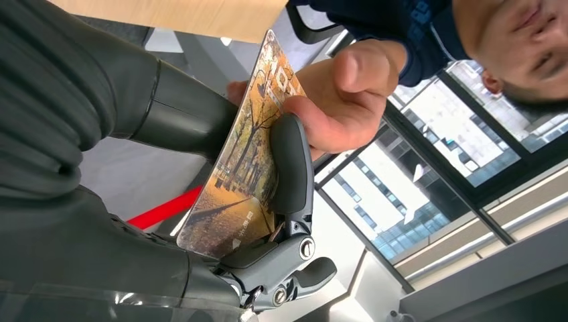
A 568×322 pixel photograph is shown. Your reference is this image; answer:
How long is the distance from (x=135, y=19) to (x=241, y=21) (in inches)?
7.77

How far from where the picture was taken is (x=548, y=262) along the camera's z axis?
2.40 metres

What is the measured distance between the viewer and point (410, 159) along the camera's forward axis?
3239mm

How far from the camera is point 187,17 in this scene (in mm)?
412

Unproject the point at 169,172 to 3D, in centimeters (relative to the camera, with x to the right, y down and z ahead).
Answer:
(-100.3, 6.9, 252.8)

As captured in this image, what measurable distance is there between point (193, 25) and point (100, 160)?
167.8 cm

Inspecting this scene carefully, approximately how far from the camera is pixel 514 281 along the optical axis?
2.57 meters

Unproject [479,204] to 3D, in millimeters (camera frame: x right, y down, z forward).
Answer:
(2022, 414, 2952)

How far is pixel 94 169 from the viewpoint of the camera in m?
1.79

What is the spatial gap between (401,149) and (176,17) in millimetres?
3213

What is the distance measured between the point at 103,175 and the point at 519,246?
345.1 centimetres

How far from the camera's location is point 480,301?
2.76 m

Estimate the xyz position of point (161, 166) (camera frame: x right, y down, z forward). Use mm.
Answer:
(-1002, 10, 2358)

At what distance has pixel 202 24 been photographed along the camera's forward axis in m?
0.44

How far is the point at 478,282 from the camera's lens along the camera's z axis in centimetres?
279.4

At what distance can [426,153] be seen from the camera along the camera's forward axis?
123.14 inches

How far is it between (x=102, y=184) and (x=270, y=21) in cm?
188.0
